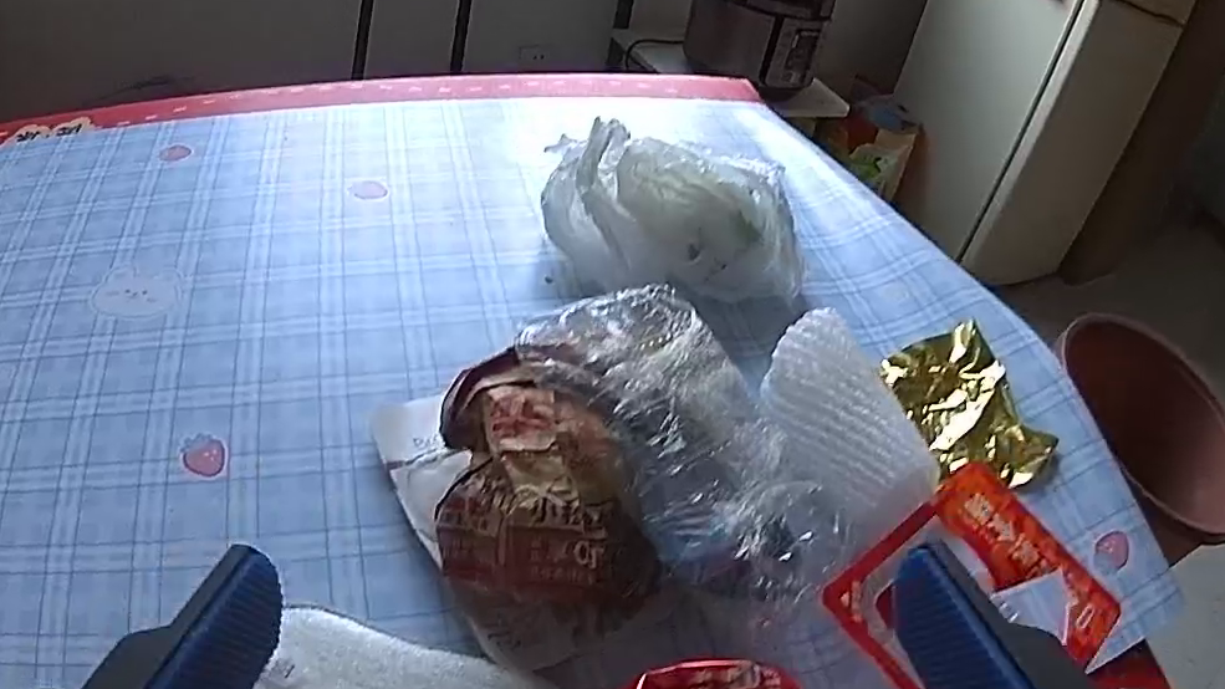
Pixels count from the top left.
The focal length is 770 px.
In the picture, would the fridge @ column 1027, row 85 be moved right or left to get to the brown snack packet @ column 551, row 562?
Left
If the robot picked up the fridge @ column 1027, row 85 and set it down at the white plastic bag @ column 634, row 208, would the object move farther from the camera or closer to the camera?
Closer
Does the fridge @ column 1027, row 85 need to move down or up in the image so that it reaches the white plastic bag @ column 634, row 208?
Down
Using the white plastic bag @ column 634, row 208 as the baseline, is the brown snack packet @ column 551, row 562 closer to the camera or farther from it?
Closer
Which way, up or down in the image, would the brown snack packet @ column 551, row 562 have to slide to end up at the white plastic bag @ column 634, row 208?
Up
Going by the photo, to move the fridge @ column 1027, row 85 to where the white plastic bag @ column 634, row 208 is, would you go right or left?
Left
